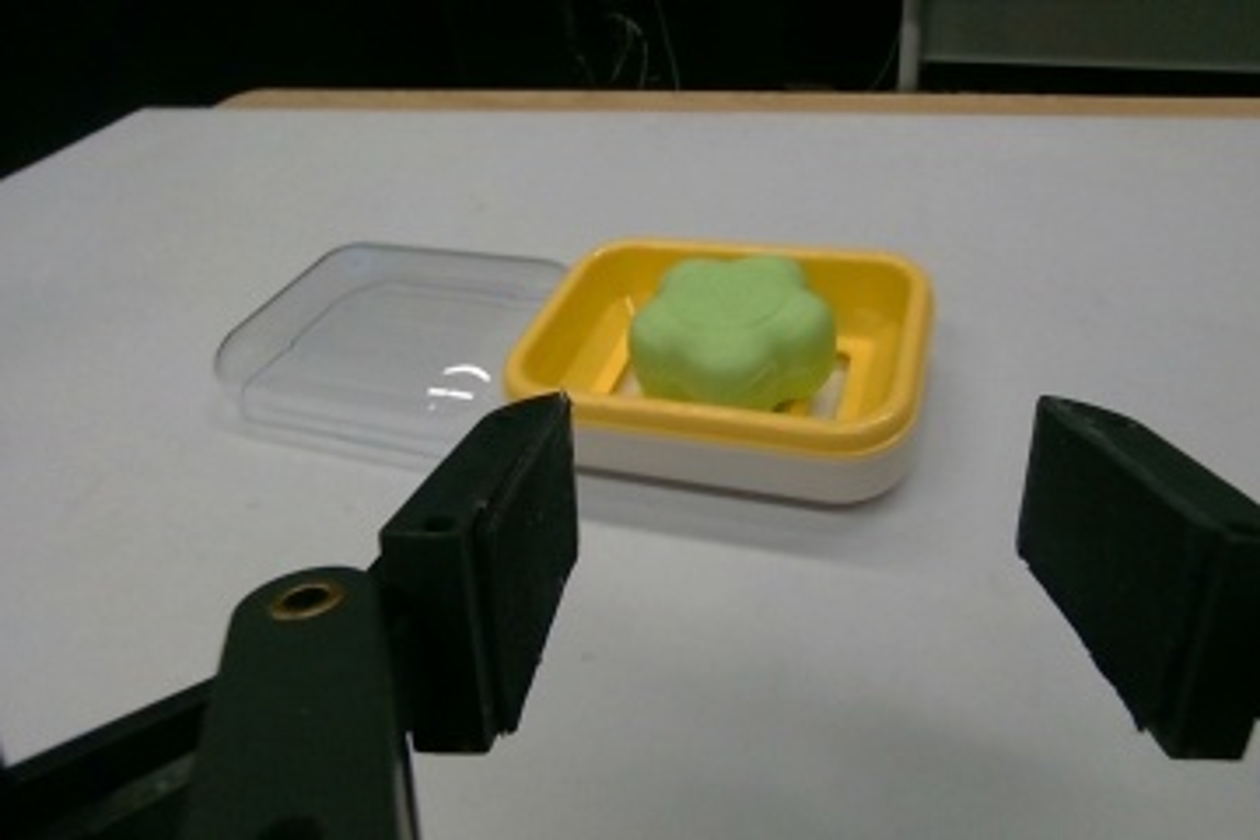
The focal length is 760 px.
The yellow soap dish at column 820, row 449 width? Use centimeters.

12.9 centimeters

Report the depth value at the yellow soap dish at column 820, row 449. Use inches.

8.2 inches

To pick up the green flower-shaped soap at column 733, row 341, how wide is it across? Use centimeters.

6.2 centimeters

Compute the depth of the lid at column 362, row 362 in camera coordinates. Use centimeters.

31.1 centimeters

